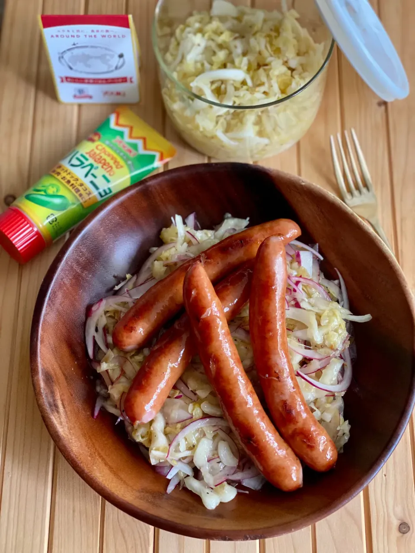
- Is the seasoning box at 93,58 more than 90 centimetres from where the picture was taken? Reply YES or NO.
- NO
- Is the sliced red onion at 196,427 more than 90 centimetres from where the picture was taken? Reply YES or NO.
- NO
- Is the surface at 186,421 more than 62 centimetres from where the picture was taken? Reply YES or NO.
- NO
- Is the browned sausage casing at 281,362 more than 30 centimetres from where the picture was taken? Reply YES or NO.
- YES
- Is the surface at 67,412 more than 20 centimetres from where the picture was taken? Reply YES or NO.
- YES
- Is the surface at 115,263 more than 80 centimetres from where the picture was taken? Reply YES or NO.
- NO
